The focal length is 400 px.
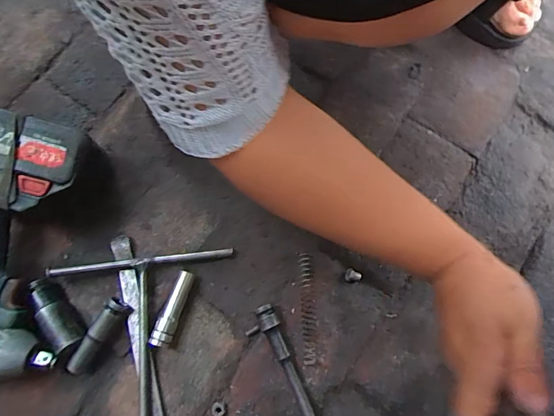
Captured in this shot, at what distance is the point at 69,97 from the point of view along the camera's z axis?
0.504 metres

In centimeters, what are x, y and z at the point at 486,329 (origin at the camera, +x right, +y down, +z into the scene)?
(13.2, 7.7, 25.2)

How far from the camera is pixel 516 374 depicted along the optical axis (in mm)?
245

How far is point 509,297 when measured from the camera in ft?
0.854

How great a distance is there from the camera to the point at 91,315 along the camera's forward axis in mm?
429

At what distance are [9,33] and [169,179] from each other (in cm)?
30.5

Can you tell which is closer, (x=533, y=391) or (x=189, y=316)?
(x=533, y=391)

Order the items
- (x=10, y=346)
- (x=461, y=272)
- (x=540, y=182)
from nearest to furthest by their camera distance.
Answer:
1. (x=461, y=272)
2. (x=10, y=346)
3. (x=540, y=182)

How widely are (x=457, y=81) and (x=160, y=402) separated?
1.688ft

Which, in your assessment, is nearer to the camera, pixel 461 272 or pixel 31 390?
pixel 461 272

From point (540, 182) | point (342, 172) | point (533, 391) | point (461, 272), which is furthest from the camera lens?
point (540, 182)

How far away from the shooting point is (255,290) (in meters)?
0.444

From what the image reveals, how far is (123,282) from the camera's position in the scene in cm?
43.4

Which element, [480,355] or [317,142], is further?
[317,142]

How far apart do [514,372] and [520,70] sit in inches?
16.69

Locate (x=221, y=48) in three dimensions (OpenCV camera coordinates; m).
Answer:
(-0.029, -0.085, 0.212)

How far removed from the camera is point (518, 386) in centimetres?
24.2

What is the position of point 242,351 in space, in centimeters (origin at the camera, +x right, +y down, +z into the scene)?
(-3.6, 15.2, 42.2)

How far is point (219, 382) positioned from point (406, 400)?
194mm

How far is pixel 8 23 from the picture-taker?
529mm

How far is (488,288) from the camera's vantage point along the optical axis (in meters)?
0.265

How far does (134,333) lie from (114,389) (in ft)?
0.195

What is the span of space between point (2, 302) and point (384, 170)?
389 millimetres
